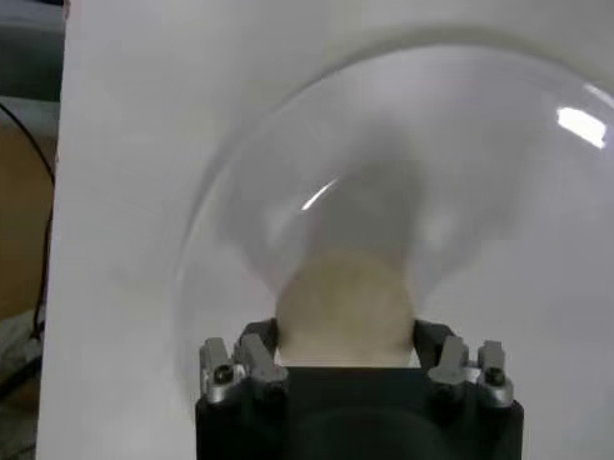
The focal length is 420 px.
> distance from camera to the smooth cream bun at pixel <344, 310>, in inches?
From where the picture was taken, the smooth cream bun at pixel <344, 310> is about 8.8 in away.
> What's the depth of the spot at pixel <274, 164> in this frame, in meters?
From where the picture was taken, the spot at pixel <274, 164> is about 0.238 m away.
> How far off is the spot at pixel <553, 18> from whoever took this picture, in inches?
The z-distance from the camera to the spot at pixel <553, 18> is 9.6 in.
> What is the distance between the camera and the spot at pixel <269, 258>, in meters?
The z-distance from the camera to the spot at pixel <269, 258> is 0.251 m.
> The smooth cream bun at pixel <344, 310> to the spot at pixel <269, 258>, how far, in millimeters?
The Euclidean distance from the smooth cream bun at pixel <344, 310> to the spot at pixel <269, 258> measures 58 mm.
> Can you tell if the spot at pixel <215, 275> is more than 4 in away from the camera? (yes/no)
yes
